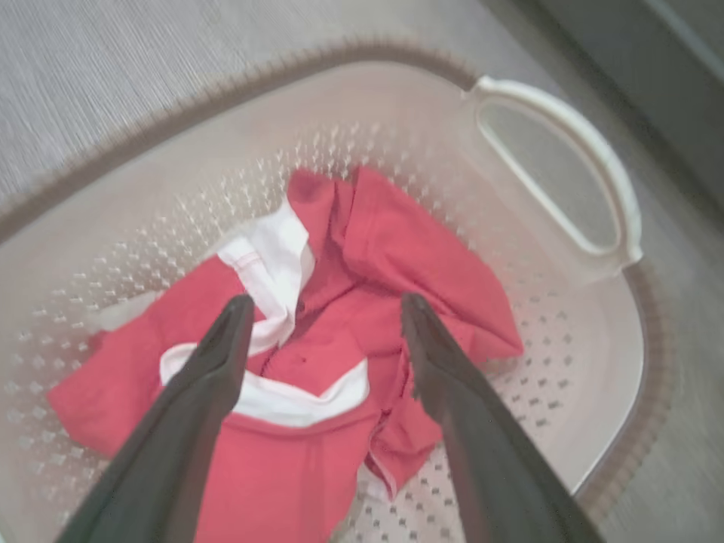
Comparing how far the basket near <85, 173> and point <646, 39> are from the camera, the farther is point <646, 39>.
The vector from point <63, 72> to the clothing near <418, 256> has a length of 0.386 meters.
The estimated depth of the clothing near <418, 256> from the camera is 0.257 meters.
Measured from the camera, the farther of point <483, 173> and point <63, 72> is point <63, 72>.
